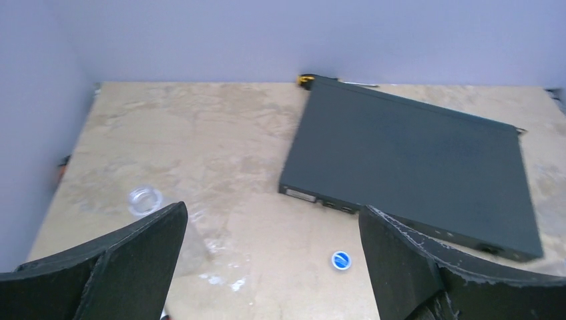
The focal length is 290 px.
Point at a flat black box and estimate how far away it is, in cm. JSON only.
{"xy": [414, 167], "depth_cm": 53.0}
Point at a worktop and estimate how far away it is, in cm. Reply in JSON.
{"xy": [201, 133], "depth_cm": 59.6}
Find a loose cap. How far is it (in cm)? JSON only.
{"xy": [340, 261], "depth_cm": 45.8}
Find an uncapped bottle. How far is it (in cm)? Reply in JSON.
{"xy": [147, 201], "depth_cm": 29.6}
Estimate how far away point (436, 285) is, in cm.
7.2
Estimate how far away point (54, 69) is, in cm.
54.0
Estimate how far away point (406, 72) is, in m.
0.69
